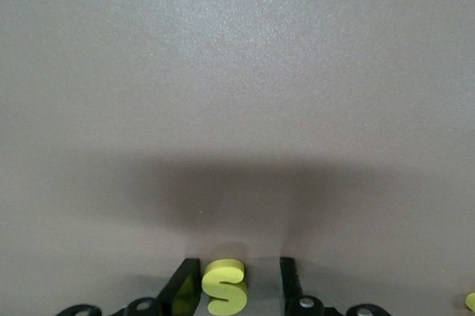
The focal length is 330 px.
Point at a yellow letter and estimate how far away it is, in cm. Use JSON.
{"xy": [225, 287], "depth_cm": 14.7}
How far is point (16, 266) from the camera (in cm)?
14.9
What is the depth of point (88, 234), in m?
0.148
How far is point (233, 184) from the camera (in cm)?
14.6
